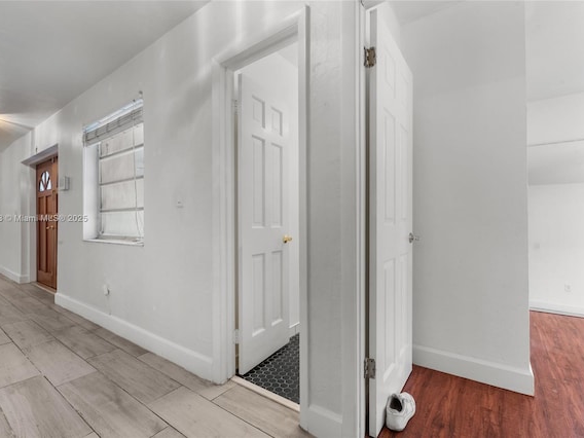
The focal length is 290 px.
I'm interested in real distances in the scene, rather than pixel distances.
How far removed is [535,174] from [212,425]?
13.0 feet

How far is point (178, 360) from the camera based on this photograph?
2059 mm

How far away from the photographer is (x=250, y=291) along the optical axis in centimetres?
200

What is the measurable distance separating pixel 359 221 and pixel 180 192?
4.51 ft

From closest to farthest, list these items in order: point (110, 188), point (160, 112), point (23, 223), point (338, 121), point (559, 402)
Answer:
point (338, 121)
point (559, 402)
point (160, 112)
point (110, 188)
point (23, 223)

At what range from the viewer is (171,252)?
2.14 meters

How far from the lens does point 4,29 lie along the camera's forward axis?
2.07 meters

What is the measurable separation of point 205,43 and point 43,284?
16.2 feet

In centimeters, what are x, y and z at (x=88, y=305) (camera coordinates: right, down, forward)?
(-216, 92, 297)

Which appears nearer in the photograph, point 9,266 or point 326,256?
point 326,256

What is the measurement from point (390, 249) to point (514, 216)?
0.96 meters

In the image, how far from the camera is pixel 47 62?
98.5 inches

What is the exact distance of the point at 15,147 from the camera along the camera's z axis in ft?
15.9

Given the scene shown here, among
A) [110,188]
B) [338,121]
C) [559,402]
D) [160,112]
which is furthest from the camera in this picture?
[110,188]

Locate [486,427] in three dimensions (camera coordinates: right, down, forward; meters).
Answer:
(0.99, 1.06, 1.48)

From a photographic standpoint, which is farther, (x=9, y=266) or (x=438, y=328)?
(x=9, y=266)

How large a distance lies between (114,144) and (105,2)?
1.40 m

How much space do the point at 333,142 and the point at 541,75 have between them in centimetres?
279

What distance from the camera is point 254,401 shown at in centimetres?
166

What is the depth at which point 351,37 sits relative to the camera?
1323 millimetres

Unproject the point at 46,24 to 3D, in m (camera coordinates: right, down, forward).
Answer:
(-1.78, -1.41, 2.02)

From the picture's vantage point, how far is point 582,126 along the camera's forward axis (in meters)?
2.96
